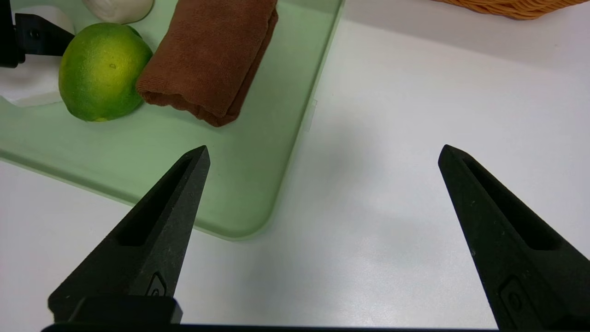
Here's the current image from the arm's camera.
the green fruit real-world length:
7.9 cm
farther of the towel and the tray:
the tray
